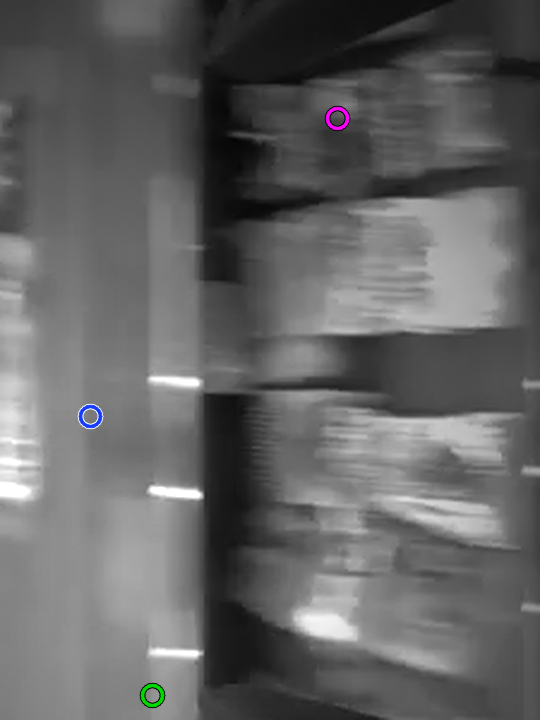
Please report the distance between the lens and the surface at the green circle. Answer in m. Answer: About 0.287 metres from the camera.
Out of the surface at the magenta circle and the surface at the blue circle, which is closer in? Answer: The surface at the blue circle is closer to the camera.
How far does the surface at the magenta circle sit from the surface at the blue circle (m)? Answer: Roughly 0.509 metres in a straight line.
